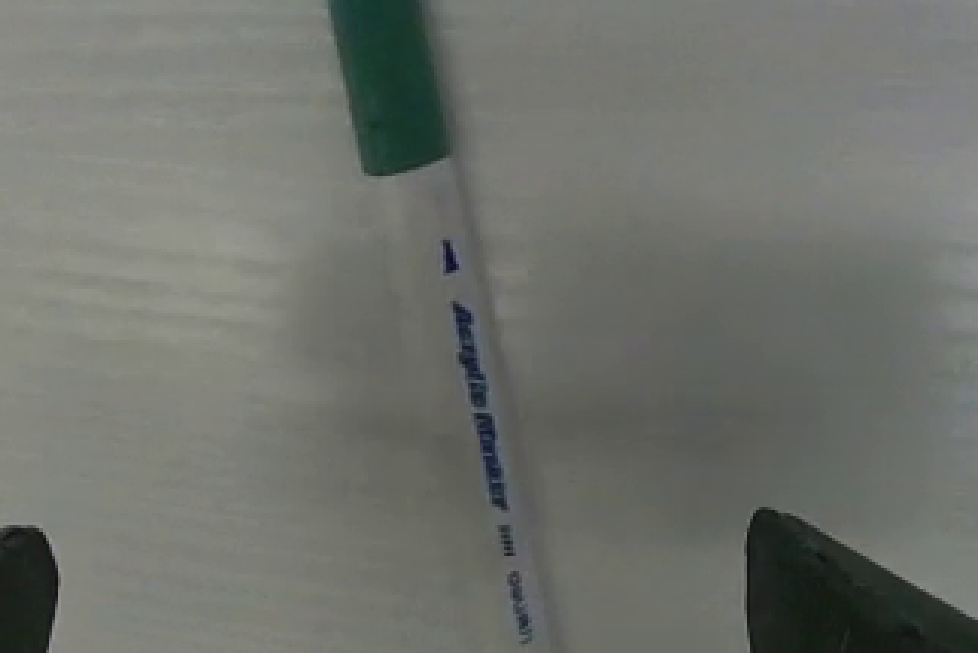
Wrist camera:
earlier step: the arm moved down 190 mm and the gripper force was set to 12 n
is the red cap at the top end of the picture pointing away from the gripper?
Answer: the cap at the top is actually green, not red.
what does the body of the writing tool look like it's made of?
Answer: it looks like smooth plastic.
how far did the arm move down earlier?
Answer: 190 mm
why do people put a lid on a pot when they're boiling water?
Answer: it traps the heat so the water boils faster.
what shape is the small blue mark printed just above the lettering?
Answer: a narrow triangle
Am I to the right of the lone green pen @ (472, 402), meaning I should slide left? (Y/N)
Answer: N
